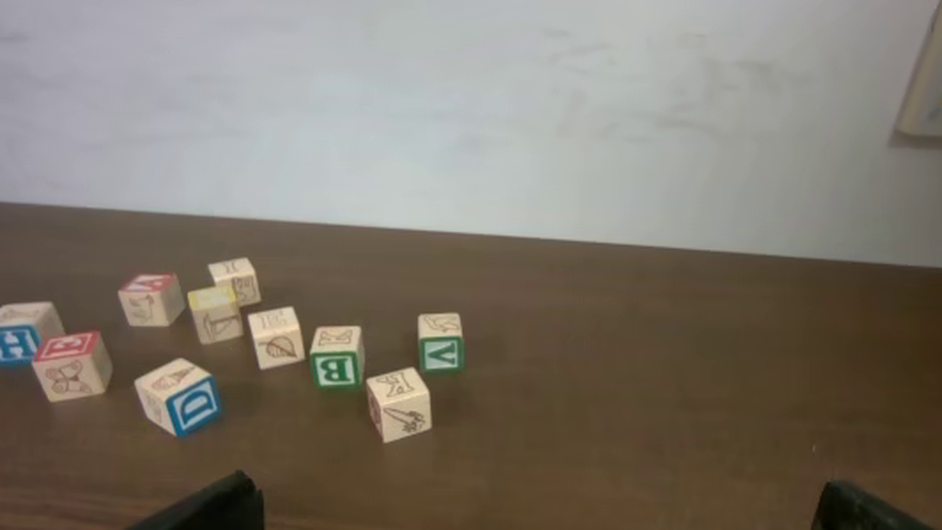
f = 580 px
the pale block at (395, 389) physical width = 0.04 m.
